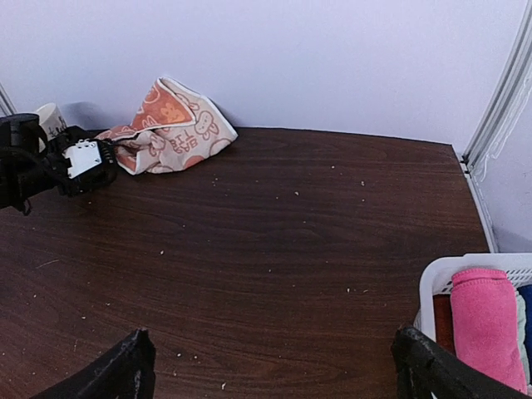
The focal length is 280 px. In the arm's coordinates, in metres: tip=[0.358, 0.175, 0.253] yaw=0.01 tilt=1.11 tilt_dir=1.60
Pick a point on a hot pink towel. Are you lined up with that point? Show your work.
Hot pink towel: at (483, 295)
Going straight down, the gripper lands at: (284, 379)
Offset right in the image: about 0.194 m
Offset up in the image: about 0.039 m
Image right, in the arm's axes = (cos(yaw), sin(yaw)) = (cos(0.01), sin(0.01)) = (1.000, 0.010)
Image up, in the arm's axes = (-sin(yaw), cos(yaw)) = (-0.010, 1.000)
Move = offset right * image right + offset up * image up = 0.194 * (1.000, 0.010) + 0.039 * (-0.010, 1.000) = (0.194, 0.041) m
Goal = tip + move = (0.358, 0.175) + (0.194, 0.041) = (0.552, 0.216) m
Length of the move = sqrt(0.194^2 + 0.041^2) = 0.198 m
Lined up (within 0.02 m)? 0.198 >= 0.02, so no
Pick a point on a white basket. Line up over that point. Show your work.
White basket: at (435, 282)
Going straight down, the gripper lands at: (284, 379)
Offset right in the image: about 0.161 m
Offset up in the image: about 0.072 m
Image right, in the arm's axes = (cos(yaw), sin(yaw)) = (cos(0.01), sin(0.01)) = (1.000, 0.010)
Image up, in the arm's axes = (-sin(yaw), cos(yaw)) = (-0.010, 1.000)
Move = offset right * image right + offset up * image up = 0.161 * (1.000, 0.010) + 0.072 * (-0.010, 1.000) = (0.160, 0.074) m
Goal = tip + move = (0.358, 0.175) + (0.160, 0.074) = (0.518, 0.249) m
Length of the move = sqrt(0.160^2 + 0.074^2) = 0.176 m
Lined up before the move (within 0.02 m)? 0.176 >= 0.02, so no
